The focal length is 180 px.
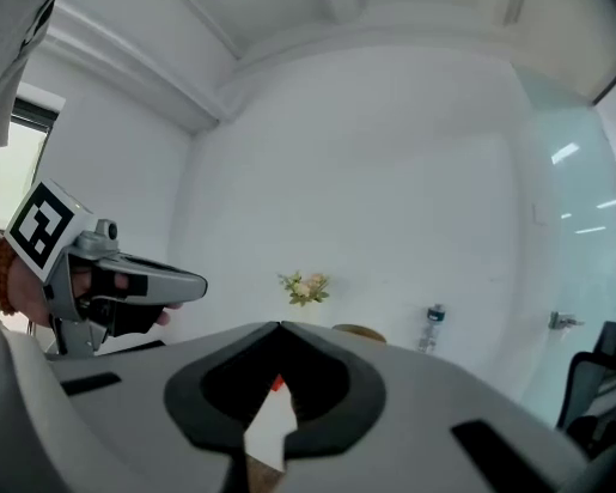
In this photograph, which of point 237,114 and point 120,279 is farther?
point 237,114

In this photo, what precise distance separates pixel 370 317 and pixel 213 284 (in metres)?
0.920

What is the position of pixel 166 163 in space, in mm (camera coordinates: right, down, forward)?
(-1114, -662, 1084)

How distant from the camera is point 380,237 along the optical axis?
76.1 cm

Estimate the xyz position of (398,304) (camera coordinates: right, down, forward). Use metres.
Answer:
(0.384, 0.244, 0.722)

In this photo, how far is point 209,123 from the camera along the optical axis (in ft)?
3.665

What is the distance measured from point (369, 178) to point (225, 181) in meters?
0.878

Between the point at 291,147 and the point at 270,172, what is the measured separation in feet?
0.598

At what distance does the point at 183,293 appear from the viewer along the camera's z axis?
14.3 centimetres

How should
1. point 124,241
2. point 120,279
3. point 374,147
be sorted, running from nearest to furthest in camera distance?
1. point 120,279
2. point 374,147
3. point 124,241

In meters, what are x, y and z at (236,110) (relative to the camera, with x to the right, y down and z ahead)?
(-0.517, -1.032, 1.079)

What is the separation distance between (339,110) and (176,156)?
1311 mm

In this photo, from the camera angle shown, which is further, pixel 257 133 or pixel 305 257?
pixel 257 133

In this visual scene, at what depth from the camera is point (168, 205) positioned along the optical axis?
1.173m

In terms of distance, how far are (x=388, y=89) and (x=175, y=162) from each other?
5.274 ft

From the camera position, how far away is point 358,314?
2.537ft

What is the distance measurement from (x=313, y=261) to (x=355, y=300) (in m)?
0.258

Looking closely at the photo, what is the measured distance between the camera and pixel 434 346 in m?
0.615

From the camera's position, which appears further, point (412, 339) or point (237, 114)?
point (237, 114)

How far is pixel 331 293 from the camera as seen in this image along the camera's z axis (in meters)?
0.816

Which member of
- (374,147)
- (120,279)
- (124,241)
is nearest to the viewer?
(120,279)

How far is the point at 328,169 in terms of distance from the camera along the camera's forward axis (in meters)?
0.844

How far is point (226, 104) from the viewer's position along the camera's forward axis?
3.689 ft
